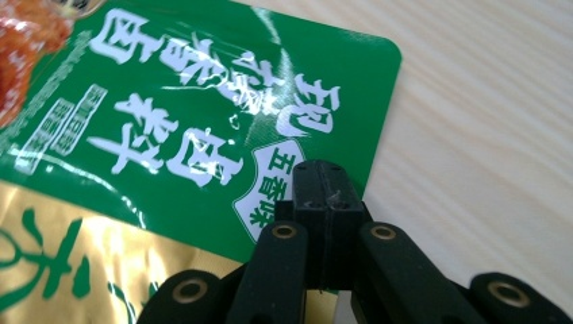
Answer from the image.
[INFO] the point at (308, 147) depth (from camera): 5.3 inches
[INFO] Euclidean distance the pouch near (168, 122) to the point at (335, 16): 4.1 inches
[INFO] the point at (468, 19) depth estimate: 6.3 inches
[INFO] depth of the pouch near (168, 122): 5.2 inches
